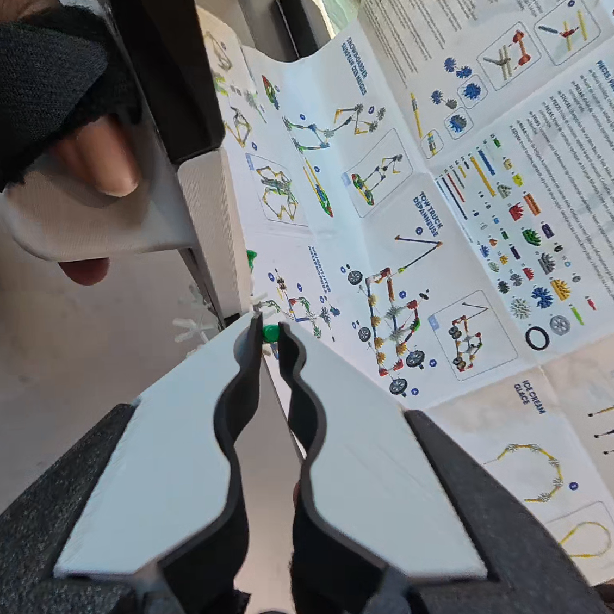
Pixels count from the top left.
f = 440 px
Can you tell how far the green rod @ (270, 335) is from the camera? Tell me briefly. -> That's 5.3 inches.
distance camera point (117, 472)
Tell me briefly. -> 2.9 inches or so.
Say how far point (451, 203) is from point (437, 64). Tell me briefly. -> About 4.4 inches apart.
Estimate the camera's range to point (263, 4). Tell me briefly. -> About 21.0 inches from the camera.
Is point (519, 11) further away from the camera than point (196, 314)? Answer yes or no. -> yes
